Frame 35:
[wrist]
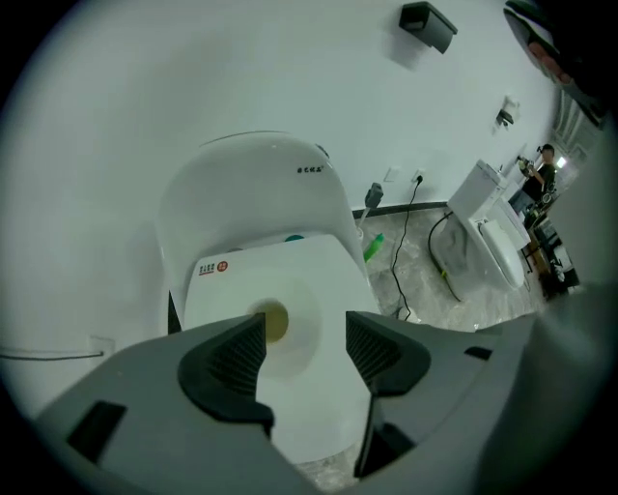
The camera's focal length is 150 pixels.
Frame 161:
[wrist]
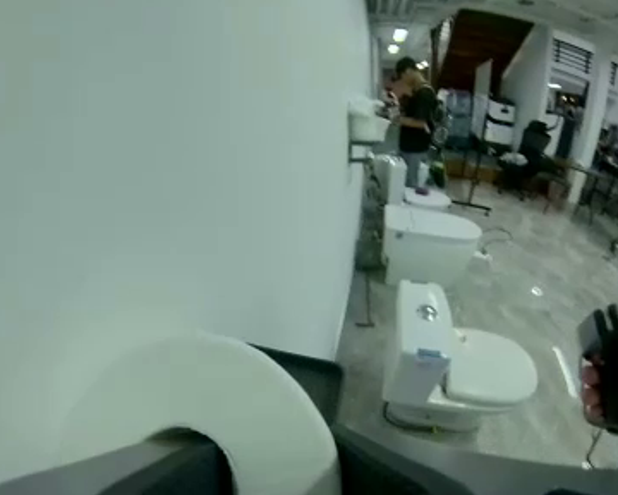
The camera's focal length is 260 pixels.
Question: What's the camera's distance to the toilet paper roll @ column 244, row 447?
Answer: 62 millimetres

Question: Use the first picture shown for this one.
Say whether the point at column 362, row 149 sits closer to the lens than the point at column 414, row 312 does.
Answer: yes

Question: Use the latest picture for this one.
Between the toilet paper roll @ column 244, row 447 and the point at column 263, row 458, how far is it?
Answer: 7 millimetres

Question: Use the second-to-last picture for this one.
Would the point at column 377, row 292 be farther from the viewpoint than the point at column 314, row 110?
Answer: yes

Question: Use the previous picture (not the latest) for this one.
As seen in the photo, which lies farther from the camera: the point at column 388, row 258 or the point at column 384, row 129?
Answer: the point at column 388, row 258

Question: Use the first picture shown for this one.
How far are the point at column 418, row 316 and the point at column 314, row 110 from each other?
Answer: 1020 millimetres

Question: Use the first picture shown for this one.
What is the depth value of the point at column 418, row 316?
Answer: 627 millimetres

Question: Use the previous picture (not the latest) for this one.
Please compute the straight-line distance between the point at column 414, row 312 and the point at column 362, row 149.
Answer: 836 millimetres

